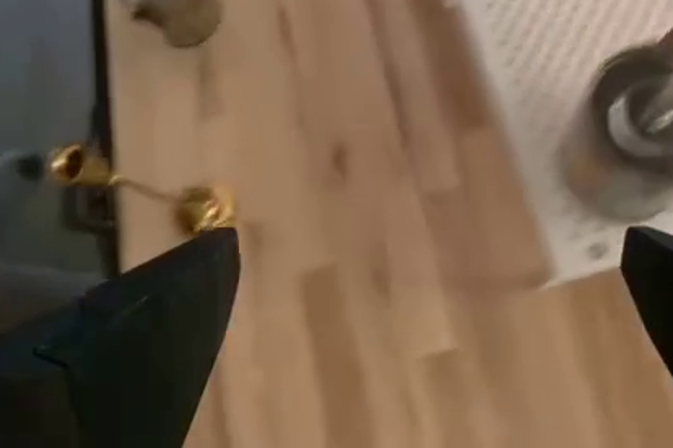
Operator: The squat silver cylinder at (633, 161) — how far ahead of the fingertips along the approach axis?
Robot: ~0.143 m.
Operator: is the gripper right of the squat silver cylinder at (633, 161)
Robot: Nope.
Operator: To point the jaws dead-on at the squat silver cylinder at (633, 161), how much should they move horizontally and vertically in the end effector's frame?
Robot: Right by 0.106 m; down by 0.036 m.
